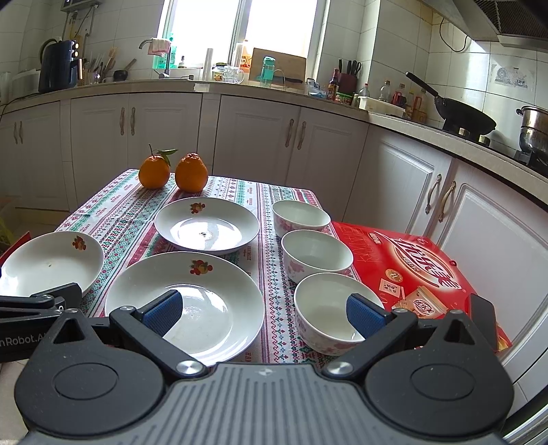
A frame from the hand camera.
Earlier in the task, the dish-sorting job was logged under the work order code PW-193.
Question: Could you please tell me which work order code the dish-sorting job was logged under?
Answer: PW-193

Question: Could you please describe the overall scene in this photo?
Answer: A kitchen is seen from above a table covered with a striped, patterned cloth, on which white plates and bowls and two orange pumpkin-like items are set out. Behind it, pale cabinets support a counter crowded with bottles, utensils and a kettle, with a window above. Dark gripper parts are visible along the bottom of the view.

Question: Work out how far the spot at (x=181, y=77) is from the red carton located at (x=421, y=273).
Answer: approximately 1652 millimetres

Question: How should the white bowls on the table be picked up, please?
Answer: Grip each bowl gently by its rim and keep it level, as it may be breakable.

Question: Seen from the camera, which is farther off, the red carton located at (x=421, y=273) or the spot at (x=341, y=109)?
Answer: the spot at (x=341, y=109)

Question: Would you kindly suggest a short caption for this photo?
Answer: White dishes laid out on a patterned tablecloth in a bright kitchen.

